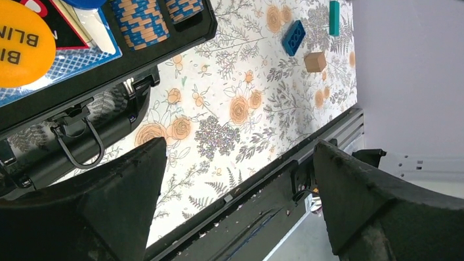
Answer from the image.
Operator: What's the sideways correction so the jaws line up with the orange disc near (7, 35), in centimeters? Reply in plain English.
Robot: The lateral offset of the orange disc near (7, 35) from the gripper fingertips is 12.7 cm to the left.
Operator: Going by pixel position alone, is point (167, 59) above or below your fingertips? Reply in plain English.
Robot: Point (167, 59) appears above the fingertips in the 2D image.
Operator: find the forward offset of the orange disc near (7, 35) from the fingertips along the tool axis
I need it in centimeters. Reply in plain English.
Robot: The along-axis distance from the fingertips to the orange disc near (7, 35) works out to 4.7 cm.
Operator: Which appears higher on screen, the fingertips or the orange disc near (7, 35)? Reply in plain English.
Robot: The orange disc near (7, 35) is higher in the image.
